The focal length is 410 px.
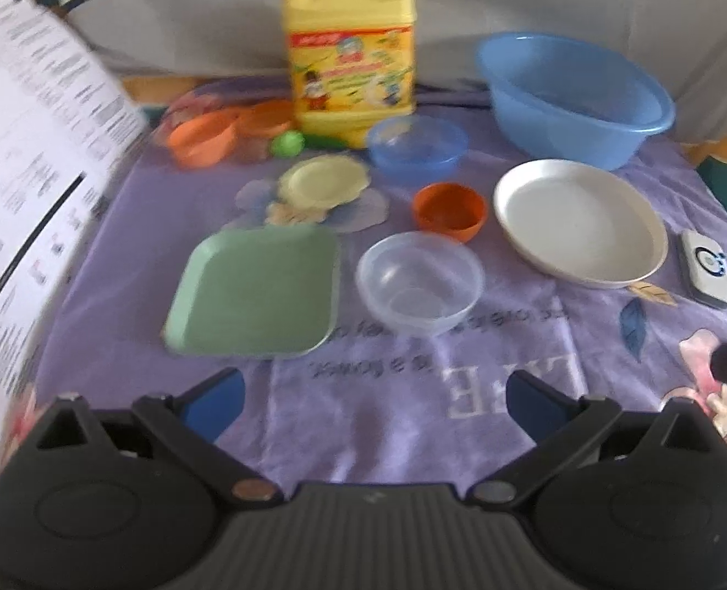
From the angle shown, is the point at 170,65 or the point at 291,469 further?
the point at 170,65

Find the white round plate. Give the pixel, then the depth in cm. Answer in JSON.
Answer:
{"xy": [580, 222], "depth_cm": 37.9}

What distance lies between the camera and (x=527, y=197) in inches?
15.97

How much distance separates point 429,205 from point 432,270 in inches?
2.71

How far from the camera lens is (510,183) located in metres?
0.400

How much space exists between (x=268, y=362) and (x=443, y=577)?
272 millimetres

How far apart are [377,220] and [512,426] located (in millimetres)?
233

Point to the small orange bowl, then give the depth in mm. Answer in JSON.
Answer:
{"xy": [450, 210], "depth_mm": 377}

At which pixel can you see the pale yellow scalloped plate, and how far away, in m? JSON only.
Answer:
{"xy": [322, 179], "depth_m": 0.443}

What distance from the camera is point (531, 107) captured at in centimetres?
37.0

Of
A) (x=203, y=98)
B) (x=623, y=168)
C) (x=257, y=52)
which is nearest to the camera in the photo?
(x=623, y=168)

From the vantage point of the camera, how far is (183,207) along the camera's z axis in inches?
17.02

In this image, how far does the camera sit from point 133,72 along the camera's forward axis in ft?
1.775

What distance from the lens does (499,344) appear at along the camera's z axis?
300mm

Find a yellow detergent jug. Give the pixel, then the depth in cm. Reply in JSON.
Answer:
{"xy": [351, 51], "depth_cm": 40.4}

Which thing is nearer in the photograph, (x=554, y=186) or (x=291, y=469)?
(x=291, y=469)

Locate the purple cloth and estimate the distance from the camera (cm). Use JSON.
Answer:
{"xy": [380, 391], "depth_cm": 28.2}

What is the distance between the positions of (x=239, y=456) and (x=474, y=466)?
6.20 inches

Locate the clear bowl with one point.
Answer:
(419, 280)

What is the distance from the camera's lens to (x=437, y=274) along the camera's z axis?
0.346 meters

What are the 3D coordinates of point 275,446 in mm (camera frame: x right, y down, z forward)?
(-60, 104, 260)

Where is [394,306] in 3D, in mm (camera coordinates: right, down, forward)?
(25, 9, 329)

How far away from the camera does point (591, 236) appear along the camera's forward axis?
0.365 meters
